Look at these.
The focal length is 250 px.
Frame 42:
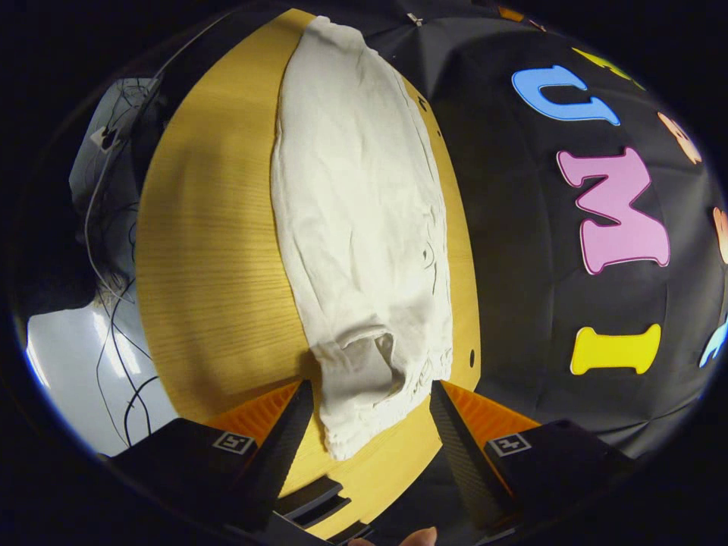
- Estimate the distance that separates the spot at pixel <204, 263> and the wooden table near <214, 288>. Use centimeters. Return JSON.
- {"result_cm": 2}
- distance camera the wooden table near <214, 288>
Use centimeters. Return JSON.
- {"result_cm": 12}
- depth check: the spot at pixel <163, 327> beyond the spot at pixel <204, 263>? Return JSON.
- {"result": false}
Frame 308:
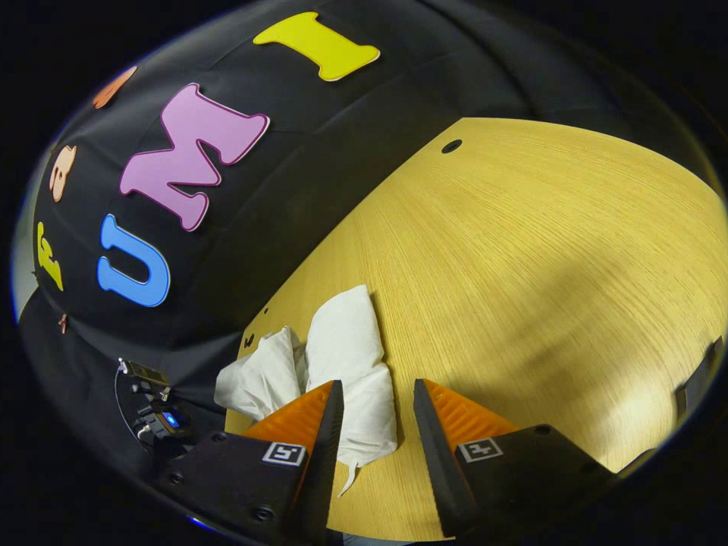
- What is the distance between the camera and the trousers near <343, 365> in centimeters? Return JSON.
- {"result_cm": 27}
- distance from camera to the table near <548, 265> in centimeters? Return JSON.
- {"result_cm": 17}
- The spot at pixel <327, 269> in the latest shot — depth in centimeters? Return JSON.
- {"result_cm": 55}
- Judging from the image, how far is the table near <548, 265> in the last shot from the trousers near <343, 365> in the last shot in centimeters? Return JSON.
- {"result_cm": 25}
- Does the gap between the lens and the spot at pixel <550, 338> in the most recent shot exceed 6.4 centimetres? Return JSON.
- {"result": true}
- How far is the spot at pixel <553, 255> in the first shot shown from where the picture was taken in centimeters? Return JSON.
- {"result_cm": 55}
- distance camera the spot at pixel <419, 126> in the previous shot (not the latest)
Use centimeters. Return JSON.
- {"result_cm": 47}
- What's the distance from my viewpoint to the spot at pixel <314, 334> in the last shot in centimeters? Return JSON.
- {"result_cm": 34}
